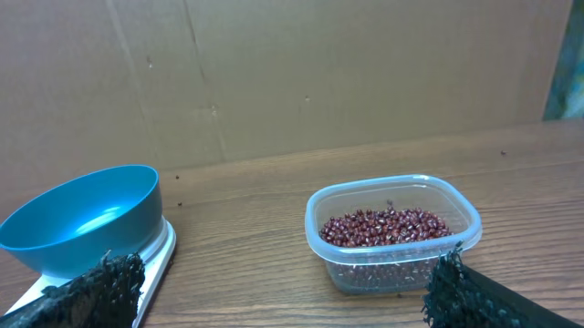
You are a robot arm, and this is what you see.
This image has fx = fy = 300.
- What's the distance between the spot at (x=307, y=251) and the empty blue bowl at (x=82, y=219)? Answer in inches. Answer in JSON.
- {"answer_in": 12.2}
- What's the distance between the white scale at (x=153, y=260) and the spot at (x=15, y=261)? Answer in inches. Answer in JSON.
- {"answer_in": 10.1}
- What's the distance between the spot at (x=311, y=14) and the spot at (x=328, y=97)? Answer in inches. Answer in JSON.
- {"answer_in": 6.1}
